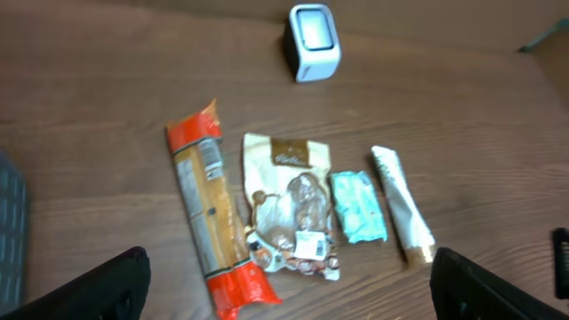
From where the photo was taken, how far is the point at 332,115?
0.57 metres

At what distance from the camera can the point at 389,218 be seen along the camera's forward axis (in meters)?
0.51

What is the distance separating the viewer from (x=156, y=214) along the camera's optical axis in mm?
404

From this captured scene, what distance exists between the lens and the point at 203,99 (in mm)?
500

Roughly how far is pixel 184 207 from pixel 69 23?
377 mm

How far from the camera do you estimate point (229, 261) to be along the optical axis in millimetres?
357

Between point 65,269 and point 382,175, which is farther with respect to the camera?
point 382,175

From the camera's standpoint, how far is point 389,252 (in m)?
0.49

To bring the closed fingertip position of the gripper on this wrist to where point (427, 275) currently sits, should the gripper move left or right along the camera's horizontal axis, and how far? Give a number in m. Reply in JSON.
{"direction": "right", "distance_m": 0.044}

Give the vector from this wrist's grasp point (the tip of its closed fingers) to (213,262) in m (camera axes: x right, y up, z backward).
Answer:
(-0.090, -0.095, -0.270)

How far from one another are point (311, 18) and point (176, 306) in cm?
52.0

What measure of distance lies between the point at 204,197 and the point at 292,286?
0.18 m

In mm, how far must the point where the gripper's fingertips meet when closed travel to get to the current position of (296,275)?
358

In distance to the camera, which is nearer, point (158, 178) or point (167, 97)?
point (158, 178)

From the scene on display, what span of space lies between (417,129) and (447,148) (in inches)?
3.13

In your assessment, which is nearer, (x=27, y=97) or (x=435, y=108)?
(x=27, y=97)

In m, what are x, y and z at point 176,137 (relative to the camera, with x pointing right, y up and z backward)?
(-0.160, 0.035, -0.423)

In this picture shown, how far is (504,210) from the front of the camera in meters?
0.60

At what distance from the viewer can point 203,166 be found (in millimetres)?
398

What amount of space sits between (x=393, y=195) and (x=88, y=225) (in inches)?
18.30

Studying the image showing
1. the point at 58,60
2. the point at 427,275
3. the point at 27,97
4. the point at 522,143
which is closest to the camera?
the point at 427,275

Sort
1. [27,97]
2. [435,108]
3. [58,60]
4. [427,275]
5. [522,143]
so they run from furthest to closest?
[522,143]
[435,108]
[58,60]
[27,97]
[427,275]

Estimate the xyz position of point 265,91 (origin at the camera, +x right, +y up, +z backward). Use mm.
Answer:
(-38, 132, -546)

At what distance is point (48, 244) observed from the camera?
1.160 ft

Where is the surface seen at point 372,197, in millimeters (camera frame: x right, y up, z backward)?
(146, -62, -488)

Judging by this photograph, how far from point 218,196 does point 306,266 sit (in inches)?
6.23

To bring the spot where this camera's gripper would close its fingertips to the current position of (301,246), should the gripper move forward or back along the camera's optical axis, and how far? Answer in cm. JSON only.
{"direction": "forward", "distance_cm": 31.9}
